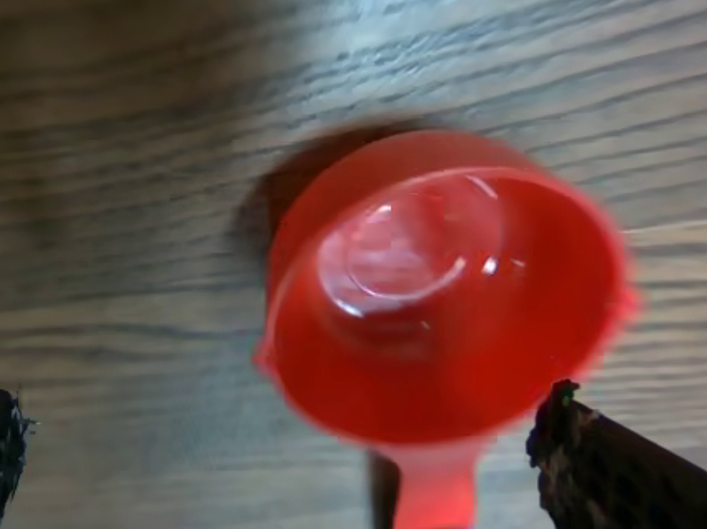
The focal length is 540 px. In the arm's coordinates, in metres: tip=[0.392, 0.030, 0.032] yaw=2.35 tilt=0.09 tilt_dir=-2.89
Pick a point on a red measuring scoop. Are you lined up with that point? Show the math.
Red measuring scoop: at (443, 290)
Going straight down, the gripper lands at: (279, 393)
Offset right in the picture: about 0.038 m
Offset up in the picture: about 0.009 m
Picture right, in the arm's axes = (cos(yaw), sin(yaw)) = (cos(2.35), sin(2.35)) = (-0.703, 0.711)
Picture up, in the arm's axes = (-sin(yaw), cos(yaw)) = (-0.711, -0.703)
Move = offset right * picture right + offset up * picture up = 0.038 * (-0.703, 0.711) + 0.009 * (-0.711, -0.703) = (-0.033, 0.021) m
Target = tip + move = (0.392, 0.030) + (-0.033, 0.021) = (0.359, 0.051) m
Length of the move = sqrt((-0.033)^2 + 0.021^2) = 0.039 m
Lined up (within 0.02 m)? 0.039 >= 0.02, so no
